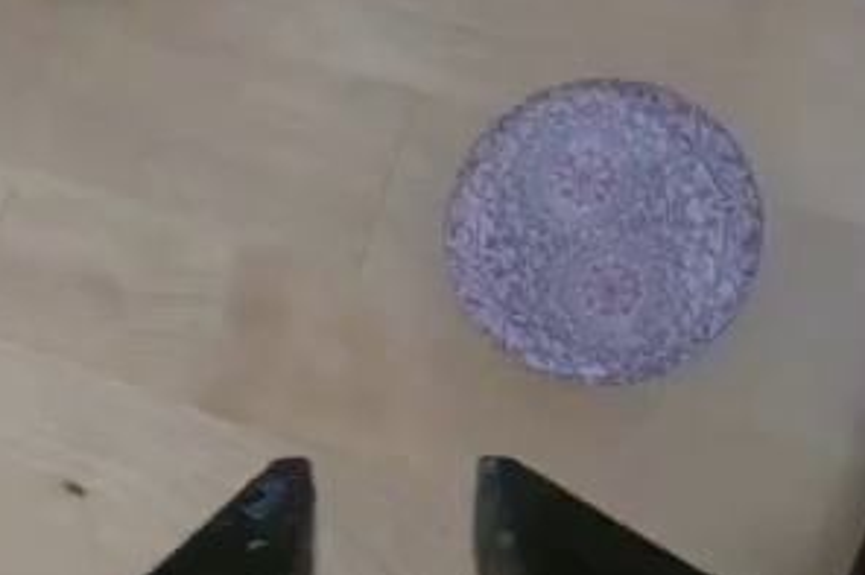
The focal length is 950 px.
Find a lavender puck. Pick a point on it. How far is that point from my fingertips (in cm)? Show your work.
Where the fingertips would meet: pixel (388, 493), depth ≈ 10.9 cm
Lavender puck: pixel (603, 232), depth ≈ 18.6 cm
Forward = object depth − fingertip depth = 18.6 − 10.9 = 7.7 cm
Right of the fingertips ≈ 5.0 cm
Down from the fingertips ≈ -3.8 cm
Total distance = √(forward² + right² + down²) = √(7.7² + 5.0² + (-3.8)²) = 9.9 cm
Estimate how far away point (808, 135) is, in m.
0.210
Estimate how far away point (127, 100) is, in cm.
25.1
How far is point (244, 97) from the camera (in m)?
0.242
